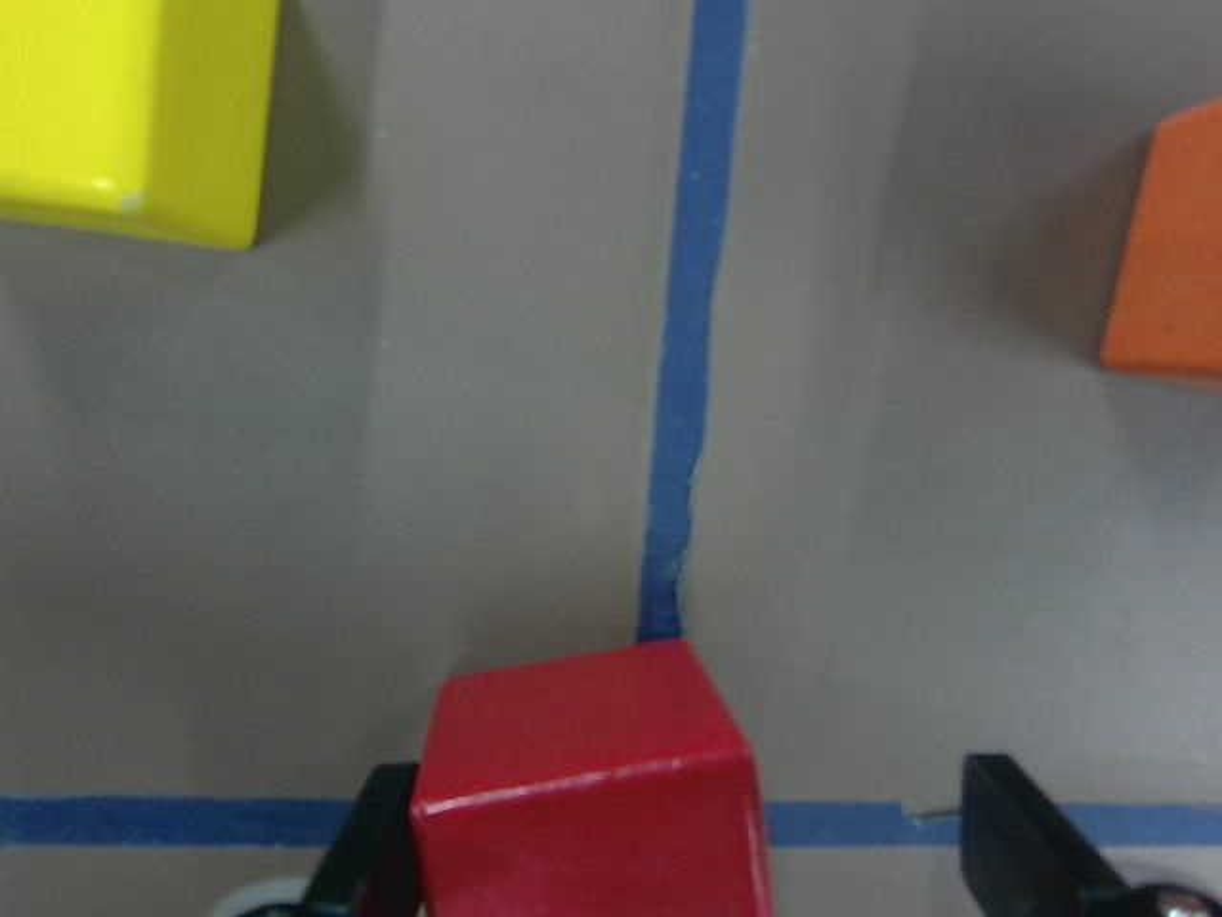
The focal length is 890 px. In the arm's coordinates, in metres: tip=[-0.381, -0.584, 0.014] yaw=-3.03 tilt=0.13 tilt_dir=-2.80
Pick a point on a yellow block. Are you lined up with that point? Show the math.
Yellow block: pixel (134, 100)
Where the gripper would land: (684, 779)
Gap right in the image ≈ -0.072 m
Gap up in the image ≈ 0.107 m
Image right, in the arm's axes = (cos(yaw), sin(yaw)) = (cos(-3.03), sin(-3.03)) = (-0.994, -0.111)
Image up, in the arm's axes = (-sin(yaw), cos(yaw)) = (0.111, -0.994)
Move = gap right * image right + gap up * image up = -0.072 * (-0.994, -0.111) + 0.107 * (0.111, -0.994) = (0.083, -0.098) m
New position = tip + move = (-0.381, -0.584) + (0.083, -0.098) = (-0.298, -0.682) m
Distance to move = sqrt(0.083^2 + (-0.098)^2) = 0.128 m
Lined up (within 0.02 m)? 0.128 >= 0.02, so no
